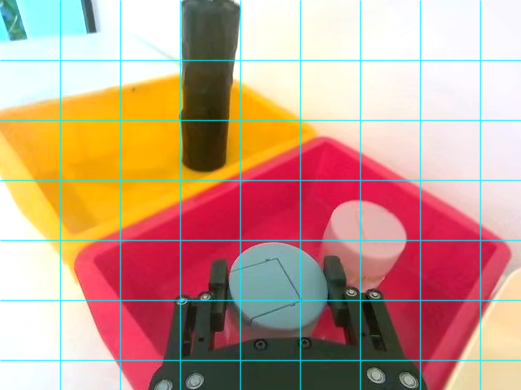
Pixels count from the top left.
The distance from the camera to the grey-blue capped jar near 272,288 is 16 cm.
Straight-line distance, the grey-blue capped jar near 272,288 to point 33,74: 48 cm.
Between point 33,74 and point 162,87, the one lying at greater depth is point 33,74.
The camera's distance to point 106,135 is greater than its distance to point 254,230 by 5 cm.
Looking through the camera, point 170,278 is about 25 cm away.
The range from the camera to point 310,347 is 11 cm.
